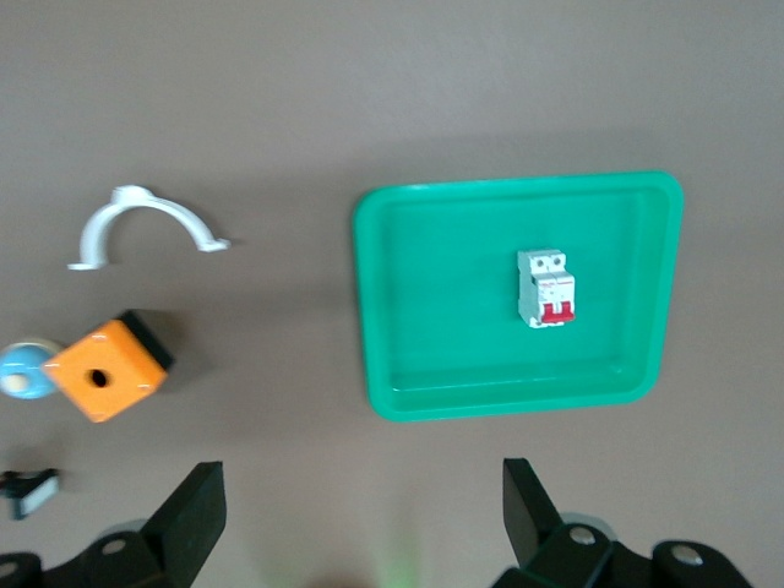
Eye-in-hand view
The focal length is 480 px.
**In the left-right direction, how far is the green tray @ (392, 368) from the fingers? Measure in cm. A rough figure will do. Digits only. Count right as positive.**
1

**How far away from the viewer does the green tray @ (392, 368) sit? Measure in cm. A rough figure will do. Digits only.**
55

